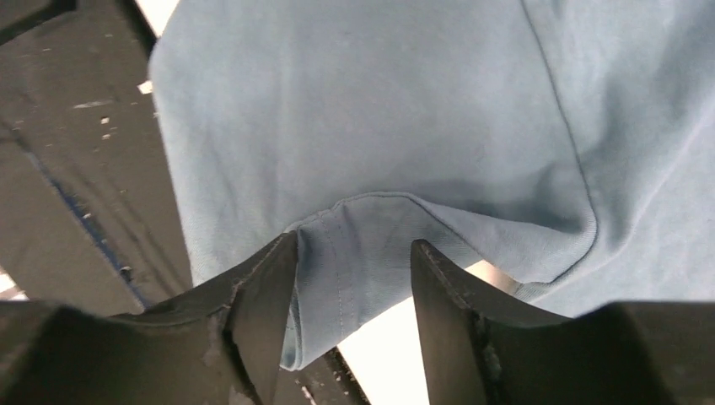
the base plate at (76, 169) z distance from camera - 14.5 centimetres
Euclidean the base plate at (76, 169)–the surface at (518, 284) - 19.6 centimetres
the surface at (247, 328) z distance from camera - 7.8 centimetres
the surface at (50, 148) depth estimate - 14.2 centimetres
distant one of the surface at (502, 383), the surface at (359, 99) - the surface at (359, 99)
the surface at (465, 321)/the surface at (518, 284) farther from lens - the surface at (518, 284)
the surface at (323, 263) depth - 14.8 centimetres
